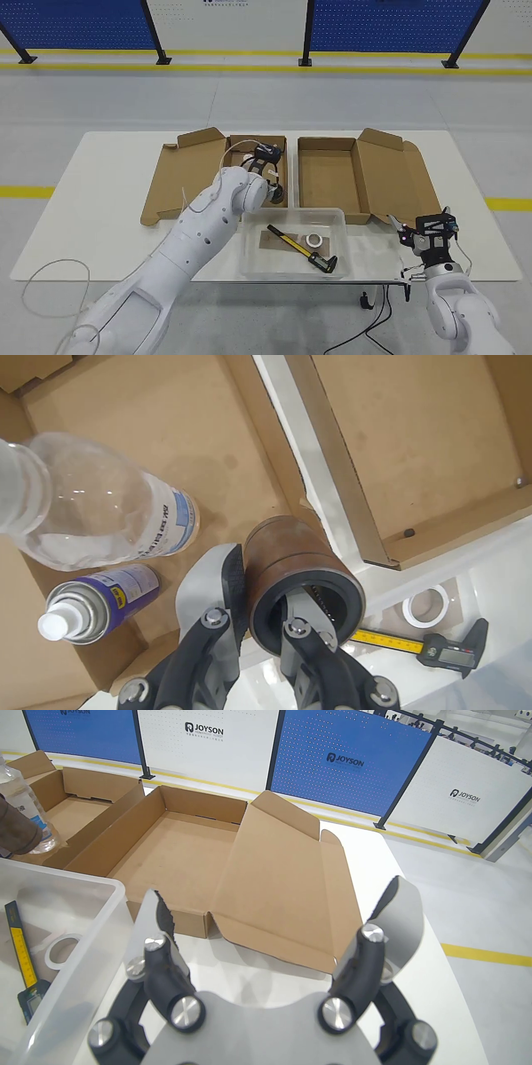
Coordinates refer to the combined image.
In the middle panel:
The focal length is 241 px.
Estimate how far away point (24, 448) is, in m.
0.075
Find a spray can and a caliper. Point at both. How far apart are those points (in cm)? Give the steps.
Spray can: at (101, 600), depth ≈ 15.3 cm
Caliper: at (441, 647), depth ≈ 24.5 cm
Gap across the image ≈ 30.5 cm
Depth gap = 24.5 − 15.3 = 9.2 cm
Straight-line distance = √(gap across the image² + depth gap²) = √(30.5² + 9.2²) = 31.9 cm
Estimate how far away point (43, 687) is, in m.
0.197
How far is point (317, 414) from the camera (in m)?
0.198
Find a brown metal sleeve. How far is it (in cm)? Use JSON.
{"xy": [300, 570], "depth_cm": 10.5}
